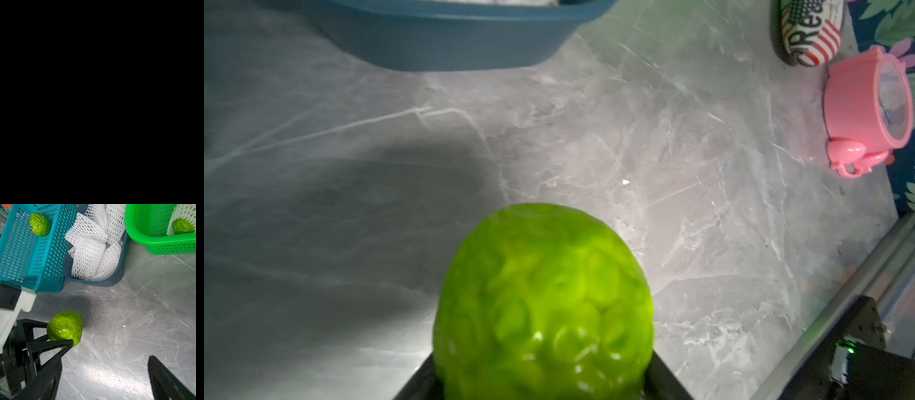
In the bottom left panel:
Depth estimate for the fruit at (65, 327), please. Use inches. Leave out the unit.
8.6
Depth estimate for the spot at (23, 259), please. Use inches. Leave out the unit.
17.6
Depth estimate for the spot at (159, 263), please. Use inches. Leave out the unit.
10.1
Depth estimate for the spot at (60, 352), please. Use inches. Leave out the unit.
8.2
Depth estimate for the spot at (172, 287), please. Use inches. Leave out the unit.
9.4
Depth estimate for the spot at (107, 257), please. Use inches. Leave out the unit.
10.5
